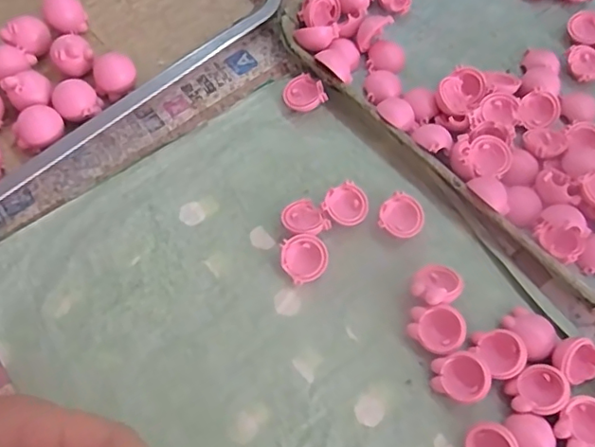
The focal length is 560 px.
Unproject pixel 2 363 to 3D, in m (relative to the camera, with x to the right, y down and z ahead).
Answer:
(-0.177, 0.084, 0.337)

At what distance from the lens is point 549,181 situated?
36.8 cm

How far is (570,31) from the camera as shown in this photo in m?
0.433

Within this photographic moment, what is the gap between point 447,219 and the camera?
0.387m

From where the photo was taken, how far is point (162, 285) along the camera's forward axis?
14.16 inches

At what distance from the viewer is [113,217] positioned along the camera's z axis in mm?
377

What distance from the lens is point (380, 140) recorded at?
0.413 meters

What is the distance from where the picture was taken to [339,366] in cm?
34.3

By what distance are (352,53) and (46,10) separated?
0.229 meters

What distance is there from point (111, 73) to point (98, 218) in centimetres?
10.5

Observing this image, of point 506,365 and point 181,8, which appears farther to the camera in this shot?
point 181,8

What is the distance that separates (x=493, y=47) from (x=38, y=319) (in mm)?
382

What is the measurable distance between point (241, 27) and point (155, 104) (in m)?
0.087

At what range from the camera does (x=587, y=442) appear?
31.6 cm

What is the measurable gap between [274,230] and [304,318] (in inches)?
2.49

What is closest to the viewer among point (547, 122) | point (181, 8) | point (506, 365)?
point (506, 365)

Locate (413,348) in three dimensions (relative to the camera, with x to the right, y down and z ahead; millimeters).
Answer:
(72, 77, 348)

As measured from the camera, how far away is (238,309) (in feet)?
1.166

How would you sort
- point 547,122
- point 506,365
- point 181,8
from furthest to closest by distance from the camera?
1. point 181,8
2. point 547,122
3. point 506,365

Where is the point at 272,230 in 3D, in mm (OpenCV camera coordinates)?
(-17, 5, 379)

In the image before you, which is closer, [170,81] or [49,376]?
[49,376]

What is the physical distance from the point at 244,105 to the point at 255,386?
20.2cm

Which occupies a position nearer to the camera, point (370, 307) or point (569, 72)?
point (370, 307)
